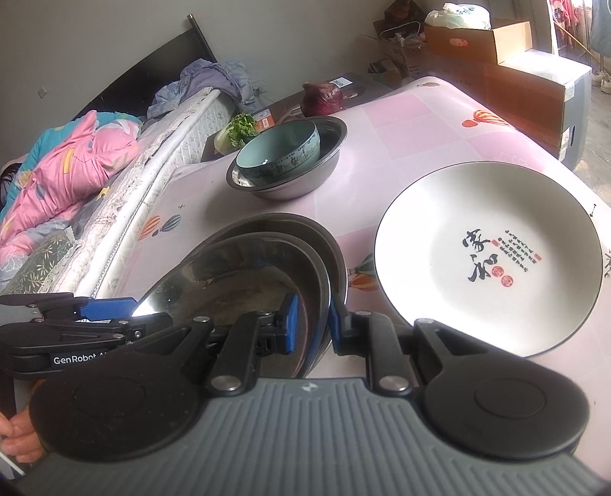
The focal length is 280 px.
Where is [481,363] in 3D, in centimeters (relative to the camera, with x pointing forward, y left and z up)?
(5.7, -4.3, -3.2)

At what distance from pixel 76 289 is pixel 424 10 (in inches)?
75.08

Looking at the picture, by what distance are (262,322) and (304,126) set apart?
325 mm

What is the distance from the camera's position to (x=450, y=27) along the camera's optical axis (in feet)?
2.203

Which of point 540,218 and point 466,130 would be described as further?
point 466,130

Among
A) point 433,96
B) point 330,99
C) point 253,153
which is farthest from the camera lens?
point 330,99

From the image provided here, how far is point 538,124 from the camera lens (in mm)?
618

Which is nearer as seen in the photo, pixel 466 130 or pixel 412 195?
pixel 412 195

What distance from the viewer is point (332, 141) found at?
33.9 centimetres

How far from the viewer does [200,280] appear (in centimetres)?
21.0

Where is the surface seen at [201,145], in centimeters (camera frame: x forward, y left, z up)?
(108.1, 44.2, 36.0)

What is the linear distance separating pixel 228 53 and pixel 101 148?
1.173m

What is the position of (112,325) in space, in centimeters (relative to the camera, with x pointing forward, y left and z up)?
(14.4, 12.6, -5.9)

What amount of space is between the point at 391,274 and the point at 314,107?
49.2 cm

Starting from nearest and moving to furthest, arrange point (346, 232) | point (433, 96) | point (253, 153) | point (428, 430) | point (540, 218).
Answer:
point (428, 430) < point (540, 218) < point (346, 232) < point (253, 153) < point (433, 96)

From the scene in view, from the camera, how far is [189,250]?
0.362 m

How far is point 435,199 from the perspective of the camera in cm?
23.5

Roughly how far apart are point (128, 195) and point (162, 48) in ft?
4.782

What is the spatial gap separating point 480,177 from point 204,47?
185.4 centimetres

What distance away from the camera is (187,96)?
123.8cm

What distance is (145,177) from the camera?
0.664m

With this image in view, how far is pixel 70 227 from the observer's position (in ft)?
1.978

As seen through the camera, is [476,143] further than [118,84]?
No
